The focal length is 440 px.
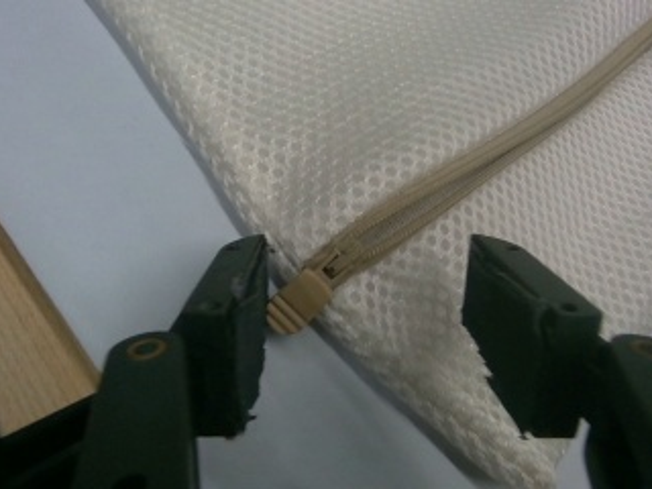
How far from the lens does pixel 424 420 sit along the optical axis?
0.327 feet

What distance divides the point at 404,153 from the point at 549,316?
61 mm

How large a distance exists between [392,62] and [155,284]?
3.90 inches

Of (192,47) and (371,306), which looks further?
(192,47)

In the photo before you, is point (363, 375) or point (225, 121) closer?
point (363, 375)

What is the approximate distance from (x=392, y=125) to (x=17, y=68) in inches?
4.04

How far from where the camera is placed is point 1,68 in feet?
0.373

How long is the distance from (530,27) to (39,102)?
161mm

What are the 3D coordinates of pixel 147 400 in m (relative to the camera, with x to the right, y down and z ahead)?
(-0.023, 0.020, 0.057)

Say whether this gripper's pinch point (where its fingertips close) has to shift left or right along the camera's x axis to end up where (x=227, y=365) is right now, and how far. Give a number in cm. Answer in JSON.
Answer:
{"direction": "left", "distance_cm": 2.5}

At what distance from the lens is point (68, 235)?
0.105m

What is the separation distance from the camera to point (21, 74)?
11.4 cm

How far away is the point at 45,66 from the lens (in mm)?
116

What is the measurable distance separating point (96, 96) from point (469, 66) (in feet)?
0.380

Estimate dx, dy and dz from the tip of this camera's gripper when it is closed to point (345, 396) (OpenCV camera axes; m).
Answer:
(-0.005, 0.032, 0.001)

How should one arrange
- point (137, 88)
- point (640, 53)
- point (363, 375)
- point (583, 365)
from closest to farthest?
point (583, 365) → point (363, 375) → point (137, 88) → point (640, 53)

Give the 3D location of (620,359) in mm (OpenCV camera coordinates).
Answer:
(41, 16, 62)

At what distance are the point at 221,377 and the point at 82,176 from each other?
0.237 ft

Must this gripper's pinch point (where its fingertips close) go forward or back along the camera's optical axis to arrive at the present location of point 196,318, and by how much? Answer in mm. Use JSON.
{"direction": "back", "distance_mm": 45}

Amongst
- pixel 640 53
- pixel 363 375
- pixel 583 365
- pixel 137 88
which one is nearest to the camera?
pixel 583 365

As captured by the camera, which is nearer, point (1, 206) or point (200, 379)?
point (200, 379)

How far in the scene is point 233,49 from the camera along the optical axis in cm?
12.9

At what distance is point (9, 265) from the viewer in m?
0.114

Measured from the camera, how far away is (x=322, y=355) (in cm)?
9.8

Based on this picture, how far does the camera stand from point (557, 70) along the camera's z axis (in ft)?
0.521

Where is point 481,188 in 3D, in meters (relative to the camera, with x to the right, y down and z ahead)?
(0.044, -0.016, 0.124)

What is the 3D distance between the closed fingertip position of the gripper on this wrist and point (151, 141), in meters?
0.066
